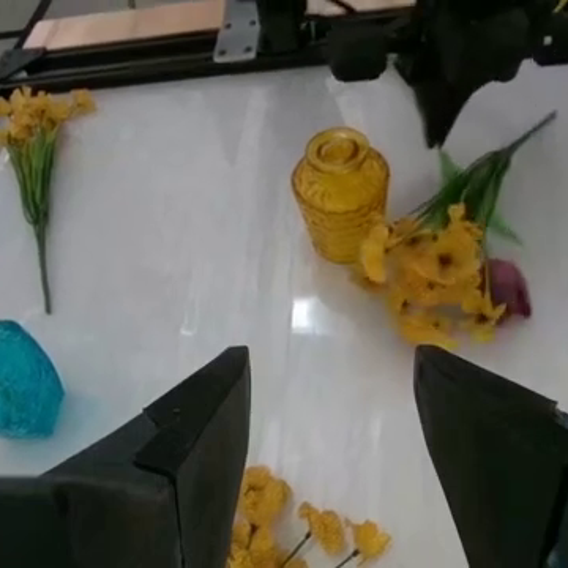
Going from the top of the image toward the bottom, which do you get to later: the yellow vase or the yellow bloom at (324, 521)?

The yellow bloom.

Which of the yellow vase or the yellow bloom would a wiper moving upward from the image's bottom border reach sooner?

The yellow bloom.

